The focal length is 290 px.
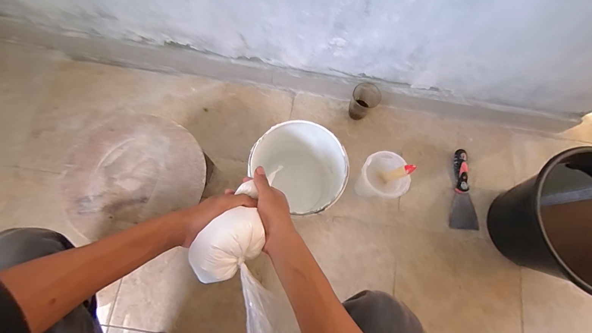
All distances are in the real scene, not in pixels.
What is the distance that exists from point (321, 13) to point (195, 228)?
429mm

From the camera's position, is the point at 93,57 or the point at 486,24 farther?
the point at 93,57

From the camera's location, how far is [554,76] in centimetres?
57.8

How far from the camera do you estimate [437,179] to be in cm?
69.7

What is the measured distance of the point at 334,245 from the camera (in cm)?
66.3

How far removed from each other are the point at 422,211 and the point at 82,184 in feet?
2.316

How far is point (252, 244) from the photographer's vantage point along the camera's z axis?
383 millimetres

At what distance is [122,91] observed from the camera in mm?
717

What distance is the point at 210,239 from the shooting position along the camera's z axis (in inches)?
14.50

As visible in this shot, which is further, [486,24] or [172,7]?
[172,7]

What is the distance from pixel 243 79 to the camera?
0.749 meters

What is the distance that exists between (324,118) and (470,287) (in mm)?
522

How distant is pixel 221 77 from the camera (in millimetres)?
757

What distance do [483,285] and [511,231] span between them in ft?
0.489

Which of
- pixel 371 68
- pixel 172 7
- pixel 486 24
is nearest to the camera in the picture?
pixel 486 24

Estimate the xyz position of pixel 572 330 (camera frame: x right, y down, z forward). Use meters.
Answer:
(0.611, 0.362, 0.633)

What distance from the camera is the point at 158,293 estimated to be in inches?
24.16

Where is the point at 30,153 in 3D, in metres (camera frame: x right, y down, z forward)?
(-0.602, -0.031, 0.652)

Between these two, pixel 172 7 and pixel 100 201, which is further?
pixel 172 7

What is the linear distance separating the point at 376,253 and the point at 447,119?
0.396 m

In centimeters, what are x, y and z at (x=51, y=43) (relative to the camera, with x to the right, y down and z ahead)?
(-58.9, -29.7, 69.2)

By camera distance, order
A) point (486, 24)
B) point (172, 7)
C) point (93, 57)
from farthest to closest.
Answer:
1. point (93, 57)
2. point (172, 7)
3. point (486, 24)

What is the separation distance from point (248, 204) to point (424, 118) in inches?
21.89
